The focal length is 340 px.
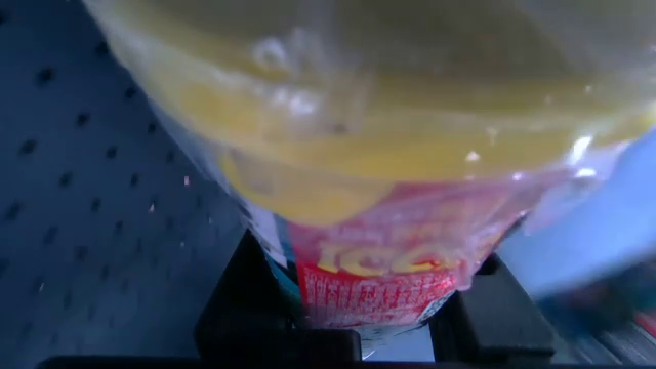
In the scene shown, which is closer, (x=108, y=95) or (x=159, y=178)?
(x=108, y=95)

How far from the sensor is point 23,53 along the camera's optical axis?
12.5cm

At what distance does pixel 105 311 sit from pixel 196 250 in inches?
2.87

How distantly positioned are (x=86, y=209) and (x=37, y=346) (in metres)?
0.103

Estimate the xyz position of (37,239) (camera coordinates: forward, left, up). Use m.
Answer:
(0.168, 0.148, -0.026)

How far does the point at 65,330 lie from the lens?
0.214 metres

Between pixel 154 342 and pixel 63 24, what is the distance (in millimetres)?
266

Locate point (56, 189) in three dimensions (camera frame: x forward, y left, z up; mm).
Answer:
(161, 132, 0)

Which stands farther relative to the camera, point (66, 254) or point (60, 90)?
point (66, 254)

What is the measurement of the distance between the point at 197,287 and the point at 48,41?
8.96 inches

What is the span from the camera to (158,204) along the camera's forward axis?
8.51 inches

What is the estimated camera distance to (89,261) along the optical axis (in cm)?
20.0

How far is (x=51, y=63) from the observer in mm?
133

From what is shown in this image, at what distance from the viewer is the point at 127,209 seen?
0.655 ft

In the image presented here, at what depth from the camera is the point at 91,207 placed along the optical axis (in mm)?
181

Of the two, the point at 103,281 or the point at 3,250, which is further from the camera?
the point at 103,281

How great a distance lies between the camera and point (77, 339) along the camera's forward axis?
0.743 ft

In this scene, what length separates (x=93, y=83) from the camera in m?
0.148

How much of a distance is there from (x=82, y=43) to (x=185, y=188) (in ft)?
0.353

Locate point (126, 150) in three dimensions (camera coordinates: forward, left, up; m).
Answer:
(0.178, 0.108, 0.021)

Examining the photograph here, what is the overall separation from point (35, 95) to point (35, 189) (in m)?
0.046
